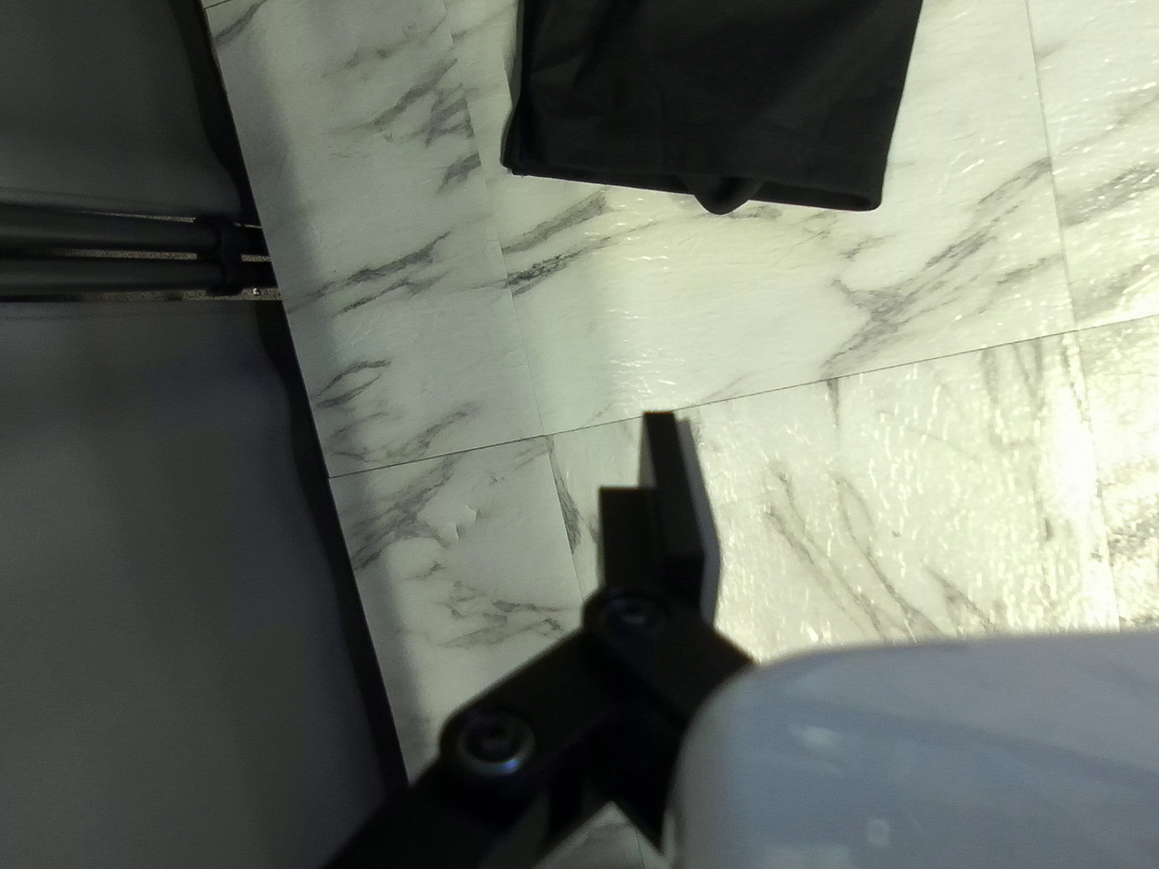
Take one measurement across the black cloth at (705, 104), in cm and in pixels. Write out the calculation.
Actual size ≈ 21.4 cm
Edge pixels: (516, 104), (897, 104)
Size in pixels = 897 − 516 = 381 px
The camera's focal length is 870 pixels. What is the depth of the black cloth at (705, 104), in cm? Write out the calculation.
Depth = focal length × actual size ÷ size in pixels = 870 × 21.4 ÷ 381 = 48.9 cm
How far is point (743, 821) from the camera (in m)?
0.065
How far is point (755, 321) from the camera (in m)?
0.513
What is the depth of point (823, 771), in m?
0.067
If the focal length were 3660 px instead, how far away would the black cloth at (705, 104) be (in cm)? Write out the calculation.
Depth = focal length × actual size ÷ size in pixels = 3660 × 21.4 ÷ 381 = 205.6 cm
